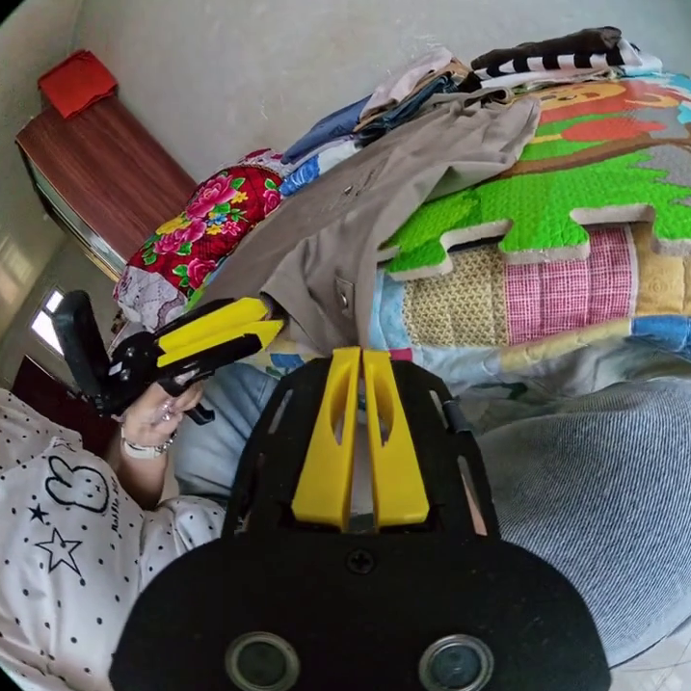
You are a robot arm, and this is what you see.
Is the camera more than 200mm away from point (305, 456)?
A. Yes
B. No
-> B. No
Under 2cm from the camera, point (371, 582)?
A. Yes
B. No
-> B. No
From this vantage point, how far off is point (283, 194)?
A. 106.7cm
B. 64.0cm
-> A. 106.7cm
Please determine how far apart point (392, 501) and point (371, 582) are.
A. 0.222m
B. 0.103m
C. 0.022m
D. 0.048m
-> C. 0.022m
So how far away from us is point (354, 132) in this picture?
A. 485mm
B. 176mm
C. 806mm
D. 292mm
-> C. 806mm
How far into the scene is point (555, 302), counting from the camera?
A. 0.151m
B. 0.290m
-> A. 0.151m
